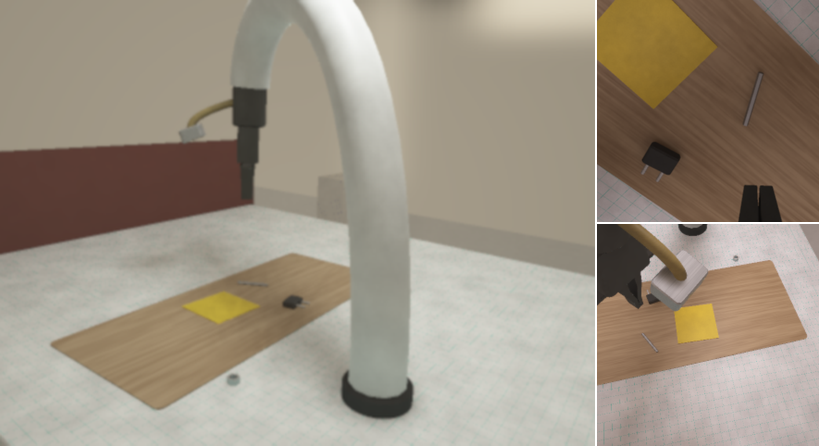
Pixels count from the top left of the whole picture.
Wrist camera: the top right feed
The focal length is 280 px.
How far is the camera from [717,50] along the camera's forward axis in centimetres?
28.2

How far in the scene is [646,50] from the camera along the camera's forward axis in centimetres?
28.9

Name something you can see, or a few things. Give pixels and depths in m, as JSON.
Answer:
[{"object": "plug", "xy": [660, 160], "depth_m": 0.325}, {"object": "tile", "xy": [647, 40], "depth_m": 0.285}]

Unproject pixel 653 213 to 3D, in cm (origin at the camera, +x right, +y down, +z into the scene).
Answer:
(-6.7, 12.8, 37.7)

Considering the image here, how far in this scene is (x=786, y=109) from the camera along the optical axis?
299mm

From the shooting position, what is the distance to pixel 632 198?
371mm

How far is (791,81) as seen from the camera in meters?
0.286

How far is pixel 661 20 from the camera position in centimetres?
27.6

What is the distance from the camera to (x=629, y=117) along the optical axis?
1.064 ft

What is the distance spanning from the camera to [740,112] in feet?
1.004
